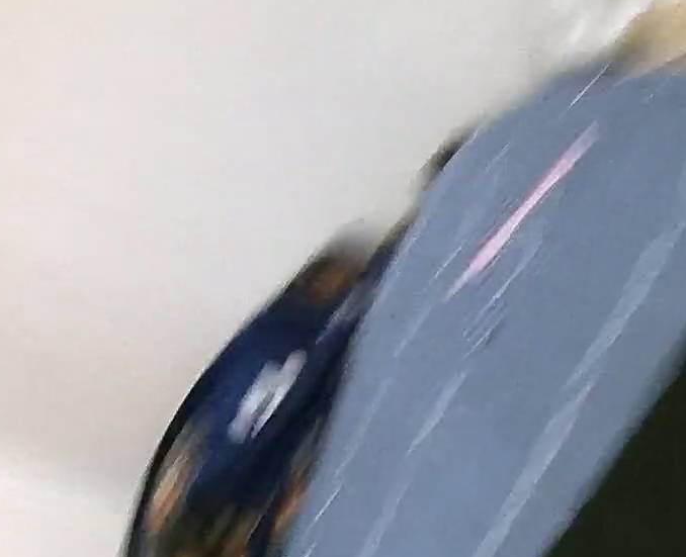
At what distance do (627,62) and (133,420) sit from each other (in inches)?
25.96

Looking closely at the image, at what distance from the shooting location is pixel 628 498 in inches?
8.34

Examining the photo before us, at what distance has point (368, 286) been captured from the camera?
0.69m

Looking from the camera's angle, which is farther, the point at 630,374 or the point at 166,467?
the point at 166,467

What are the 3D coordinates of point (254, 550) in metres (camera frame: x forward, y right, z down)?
(0.579, -0.098, 0.262)

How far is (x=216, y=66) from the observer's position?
713 mm

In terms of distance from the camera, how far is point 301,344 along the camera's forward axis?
685 millimetres

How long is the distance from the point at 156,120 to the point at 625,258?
0.58m

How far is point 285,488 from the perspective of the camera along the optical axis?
596mm

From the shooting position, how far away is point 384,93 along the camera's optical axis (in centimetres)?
74.4

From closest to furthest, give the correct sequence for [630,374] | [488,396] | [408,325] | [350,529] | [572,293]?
[630,374] < [572,293] < [488,396] < [350,529] < [408,325]

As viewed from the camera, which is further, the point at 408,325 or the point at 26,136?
the point at 26,136

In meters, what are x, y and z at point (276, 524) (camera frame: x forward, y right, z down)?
(0.587, -0.073, 0.238)

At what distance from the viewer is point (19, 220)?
0.69m

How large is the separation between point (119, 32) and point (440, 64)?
15.50 inches

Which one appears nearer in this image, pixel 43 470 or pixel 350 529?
pixel 350 529

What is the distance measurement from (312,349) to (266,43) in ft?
1.22

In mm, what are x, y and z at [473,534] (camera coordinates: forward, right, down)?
(302, 66, 134)

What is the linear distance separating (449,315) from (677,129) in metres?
0.22

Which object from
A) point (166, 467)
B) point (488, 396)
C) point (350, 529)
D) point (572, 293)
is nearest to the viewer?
point (572, 293)

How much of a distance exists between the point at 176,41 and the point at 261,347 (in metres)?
0.39

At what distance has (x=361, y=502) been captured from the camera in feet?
1.52

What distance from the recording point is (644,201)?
296 millimetres
